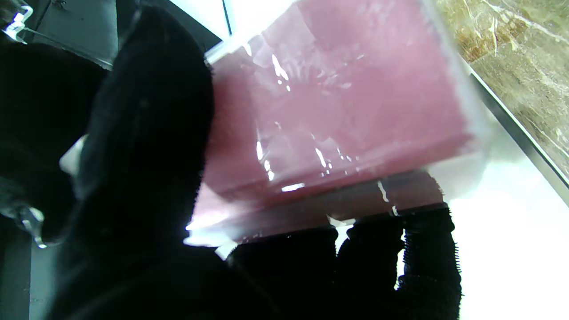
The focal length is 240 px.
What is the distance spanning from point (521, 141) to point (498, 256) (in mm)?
210

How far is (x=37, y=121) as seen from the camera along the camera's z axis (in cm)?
13.2

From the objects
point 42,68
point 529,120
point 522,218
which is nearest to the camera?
point 42,68

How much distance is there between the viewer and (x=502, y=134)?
0.47 metres

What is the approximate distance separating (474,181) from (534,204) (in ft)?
0.30

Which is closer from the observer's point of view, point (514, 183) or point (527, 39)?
point (527, 39)

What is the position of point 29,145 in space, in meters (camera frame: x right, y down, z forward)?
(-0.148, -0.011, 0.137)

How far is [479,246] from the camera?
0.45 metres

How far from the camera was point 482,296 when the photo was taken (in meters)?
0.42

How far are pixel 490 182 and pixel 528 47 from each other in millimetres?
287

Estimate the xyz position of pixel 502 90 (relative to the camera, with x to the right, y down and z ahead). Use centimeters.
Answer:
(34.3, -11.7, 38.4)

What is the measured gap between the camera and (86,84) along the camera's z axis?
0.486 feet

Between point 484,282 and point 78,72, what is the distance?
61.6cm

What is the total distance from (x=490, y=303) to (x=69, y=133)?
24.09 inches

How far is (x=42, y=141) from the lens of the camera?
0.449 feet

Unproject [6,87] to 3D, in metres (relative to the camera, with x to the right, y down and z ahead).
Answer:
(-0.152, -0.041, 0.128)

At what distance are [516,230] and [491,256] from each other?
0.202ft

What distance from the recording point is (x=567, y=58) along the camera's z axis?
0.22 m

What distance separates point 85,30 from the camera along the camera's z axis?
221.7cm

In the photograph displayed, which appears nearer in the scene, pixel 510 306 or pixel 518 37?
pixel 518 37

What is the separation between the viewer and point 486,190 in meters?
0.46

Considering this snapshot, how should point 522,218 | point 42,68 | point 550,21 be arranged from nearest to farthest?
point 42,68 → point 550,21 → point 522,218

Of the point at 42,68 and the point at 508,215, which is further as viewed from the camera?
the point at 508,215
